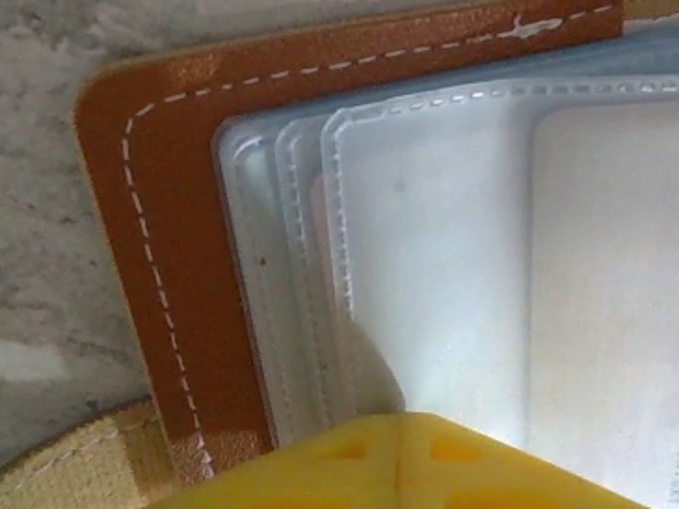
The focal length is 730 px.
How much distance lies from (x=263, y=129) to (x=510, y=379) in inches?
1.78

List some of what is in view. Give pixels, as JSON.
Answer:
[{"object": "clear sleeves", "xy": [413, 236]}]

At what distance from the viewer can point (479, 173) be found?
2.93 inches

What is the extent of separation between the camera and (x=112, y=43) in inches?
2.60

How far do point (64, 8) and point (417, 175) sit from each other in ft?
0.12

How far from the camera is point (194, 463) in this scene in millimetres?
92

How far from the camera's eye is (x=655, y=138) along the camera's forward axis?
7.2 cm

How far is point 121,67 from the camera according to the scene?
0.217 ft

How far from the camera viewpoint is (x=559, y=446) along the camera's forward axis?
9.8cm

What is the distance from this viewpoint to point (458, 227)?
7.7 centimetres

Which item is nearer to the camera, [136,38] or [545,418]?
[136,38]

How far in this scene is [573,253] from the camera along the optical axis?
8.0 cm

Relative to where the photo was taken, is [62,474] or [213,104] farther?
[62,474]

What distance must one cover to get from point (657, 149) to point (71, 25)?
0.06 m

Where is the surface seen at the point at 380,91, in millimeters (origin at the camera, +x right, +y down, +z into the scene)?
(4, -16, 70)

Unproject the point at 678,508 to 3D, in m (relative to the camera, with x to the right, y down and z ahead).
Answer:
(0.047, 0.035, 0.103)
